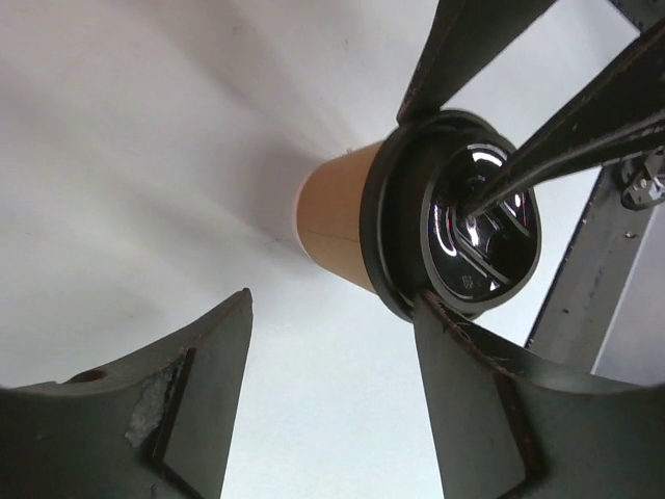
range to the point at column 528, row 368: 7.8 cm
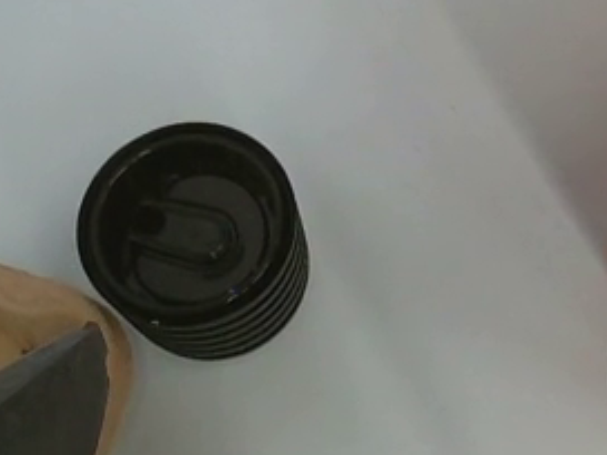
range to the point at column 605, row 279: 39.8 cm
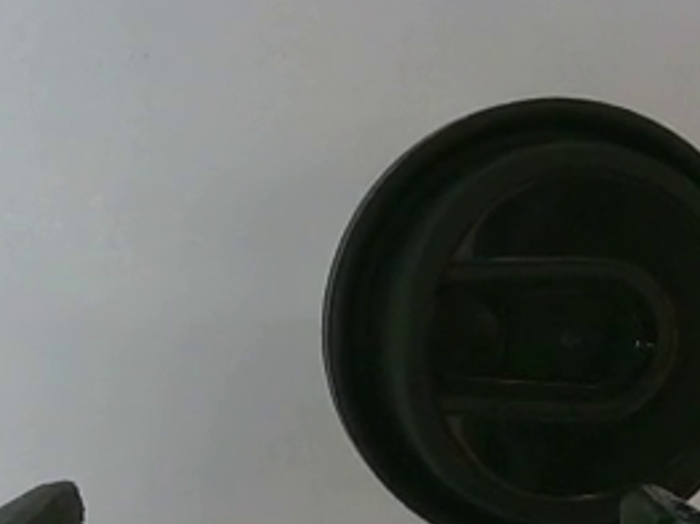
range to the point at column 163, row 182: 28.2 cm
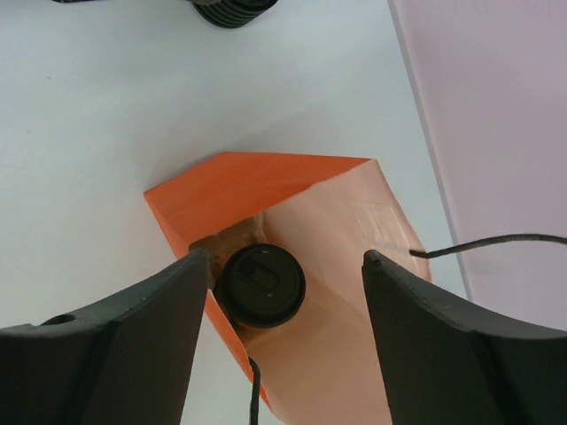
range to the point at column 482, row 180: 60.2 cm
